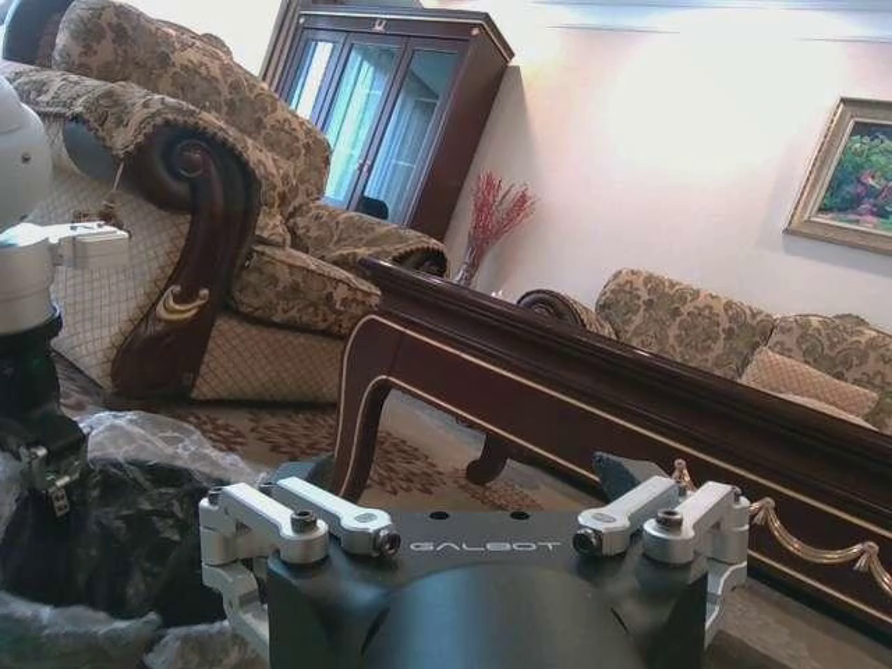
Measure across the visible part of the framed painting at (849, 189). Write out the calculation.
Real span ≈ 67.0 cm
Edges: (838, 243), (869, 100)
Apparent span = √((869 − 838)² + (243 − 100)²) = 146 px
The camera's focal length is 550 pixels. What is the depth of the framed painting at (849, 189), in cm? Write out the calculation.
Depth = focal length × real span ÷ apparent span = 550 × 67.0 ÷ 146 = 252.4 cm
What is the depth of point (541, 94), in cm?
331.1
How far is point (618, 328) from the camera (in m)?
2.582
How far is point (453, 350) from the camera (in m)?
0.938
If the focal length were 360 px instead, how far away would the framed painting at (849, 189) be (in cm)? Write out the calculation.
Depth = focal length × real span ÷ apparent span = 360 × 67.0 ÷ 146 = 165.2 cm
